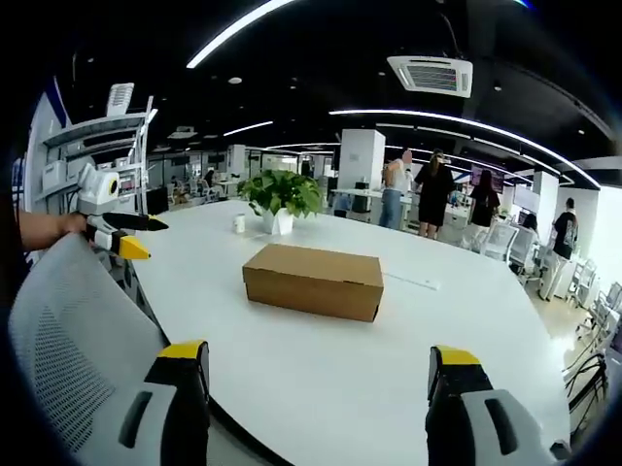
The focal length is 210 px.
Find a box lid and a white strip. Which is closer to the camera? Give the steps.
Box lid: at (321, 264), depth ~ 46.0 cm
White strip: at (337, 112), depth ~ 391.4 cm
Compare the depths: 46.0 < 391.4
Answer: box lid
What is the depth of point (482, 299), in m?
0.486
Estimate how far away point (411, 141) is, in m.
5.539
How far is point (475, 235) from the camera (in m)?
2.238
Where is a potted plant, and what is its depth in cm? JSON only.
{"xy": [279, 194], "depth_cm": 83.7}
